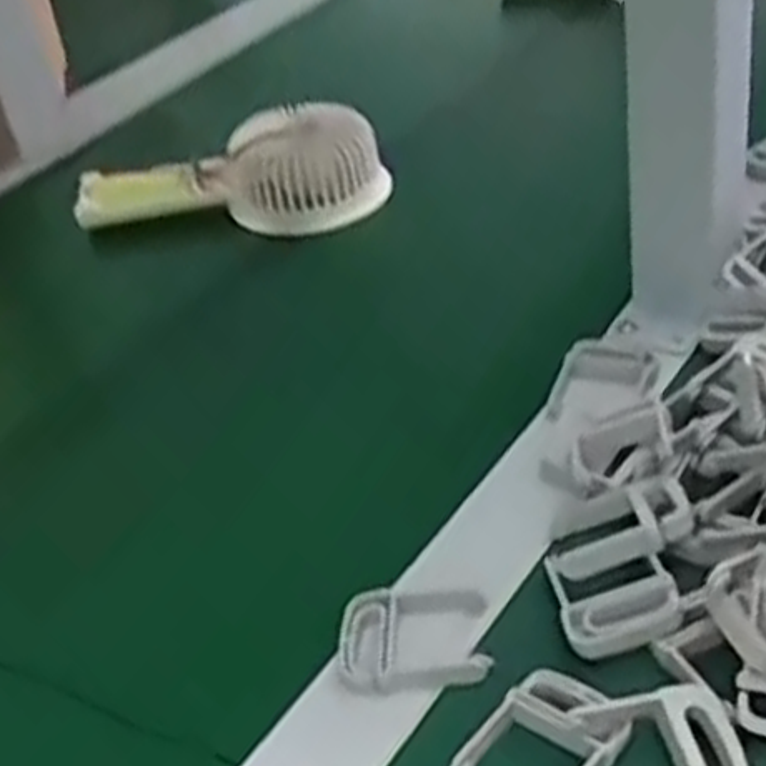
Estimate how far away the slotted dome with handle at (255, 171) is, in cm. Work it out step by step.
Opposite edges: (73, 211), (382, 159)
Physical size ~ 17.4 cm
Size in pixels = sqrt((382 - 73)**2 + (211 - 159)**2) = 313 px
Focal length ~ 1230 px
Distance from the camera = focal length * physical size / size in pixels = 1230 * 17.4 / 313 = 68.4 cm
